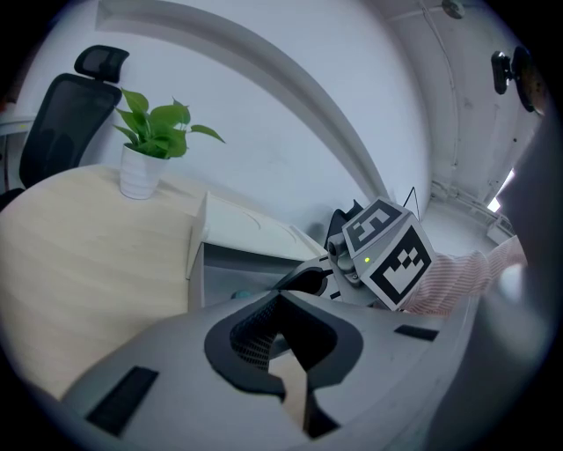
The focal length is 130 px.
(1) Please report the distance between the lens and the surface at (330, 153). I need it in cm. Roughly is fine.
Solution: 86 centimetres, roughly.
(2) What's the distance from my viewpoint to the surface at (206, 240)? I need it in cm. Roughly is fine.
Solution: About 14 centimetres from the camera.
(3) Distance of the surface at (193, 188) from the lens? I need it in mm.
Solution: Maybe 444 millimetres.
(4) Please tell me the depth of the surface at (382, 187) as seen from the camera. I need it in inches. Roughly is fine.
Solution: Somewhere near 44 inches.
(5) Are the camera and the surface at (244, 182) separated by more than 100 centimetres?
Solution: no
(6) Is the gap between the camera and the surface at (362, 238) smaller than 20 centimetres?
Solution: yes
